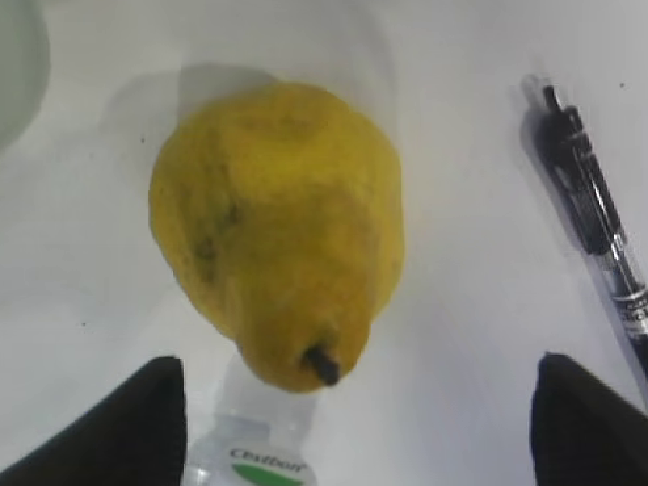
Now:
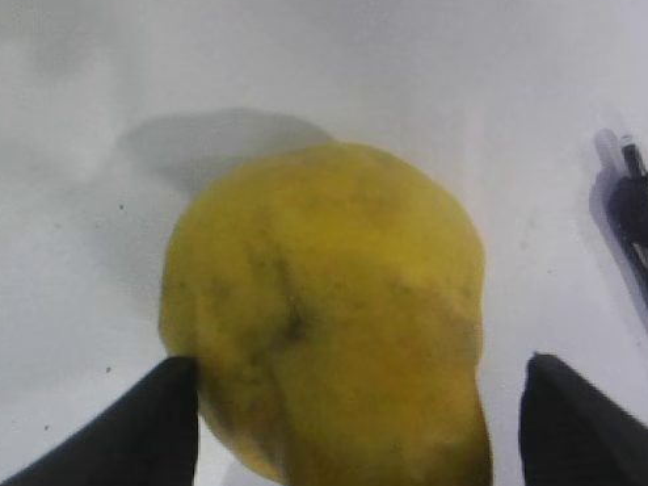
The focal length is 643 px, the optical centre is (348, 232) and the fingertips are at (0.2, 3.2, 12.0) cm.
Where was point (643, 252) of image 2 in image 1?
[563, 175]
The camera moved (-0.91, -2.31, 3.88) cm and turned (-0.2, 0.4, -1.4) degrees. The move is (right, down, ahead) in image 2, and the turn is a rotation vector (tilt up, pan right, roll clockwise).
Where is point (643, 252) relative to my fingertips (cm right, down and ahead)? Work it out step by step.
Match in image 1: (563, 175)
Lens distortion: small
Without the rotation = (563, 175) rotated by (0.2, -0.4, 1.4) degrees = (559, 178)
Shift in x = 559 - 643 = -84 px
Pixels from centre = 559 - 348 = 211 px
Depth = (focal length * move right - pixels from centre * move ahead) / shift = (643 * (-0.91) - 211 * 3.88) / (-84) = (-585.13 - 818.68) / (-84) = -1403.81 / (-84) = 16.7 cm
Right of the camera = (x - centre x) * depth / focal length = (643 - 348) * 16.7 / 643 = 7.7 cm
Down from the camera = (y - centre y) * depth / focal length = (252 - 232) * 16.7 / 643 = 0.5 cm
From the fingertips = (right, down, depth) - fingertips = (7.7, 0.5, 16.7) - (0.2, 3.2, 12.0) = (7.5, -2.7, 4.7) cm
Is that point where the fingertips would close? no
